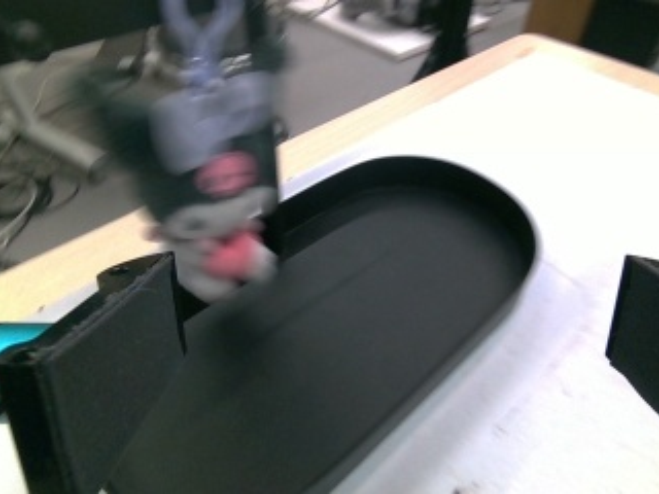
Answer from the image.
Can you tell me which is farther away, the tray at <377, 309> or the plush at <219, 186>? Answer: the tray
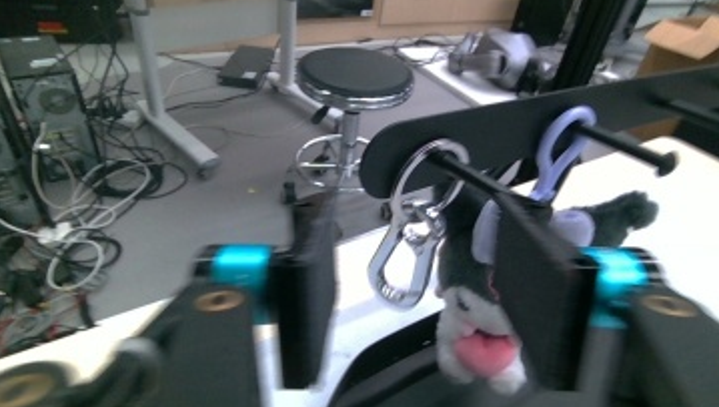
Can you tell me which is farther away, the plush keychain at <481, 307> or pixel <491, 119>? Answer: the plush keychain at <481, 307>
